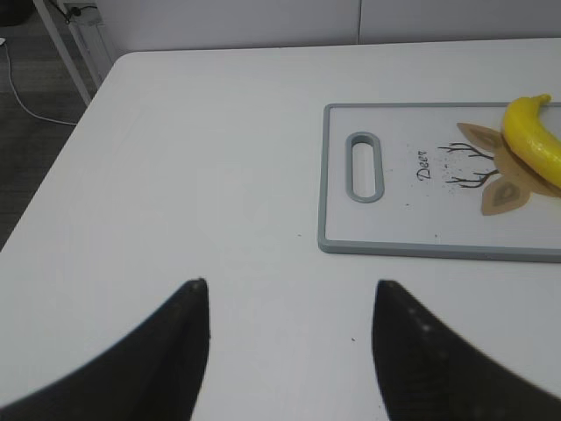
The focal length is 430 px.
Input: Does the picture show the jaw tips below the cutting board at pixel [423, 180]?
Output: yes
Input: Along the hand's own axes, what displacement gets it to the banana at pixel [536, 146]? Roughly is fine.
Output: right: 25 cm, down: 3 cm and forward: 33 cm
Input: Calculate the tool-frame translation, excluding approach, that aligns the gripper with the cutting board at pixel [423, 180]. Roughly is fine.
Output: right: 15 cm and down: 7 cm
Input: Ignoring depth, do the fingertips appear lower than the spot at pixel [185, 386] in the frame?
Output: no
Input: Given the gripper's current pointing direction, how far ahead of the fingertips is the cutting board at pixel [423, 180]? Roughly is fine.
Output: about 34 cm
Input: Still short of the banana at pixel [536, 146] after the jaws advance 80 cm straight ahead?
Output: no
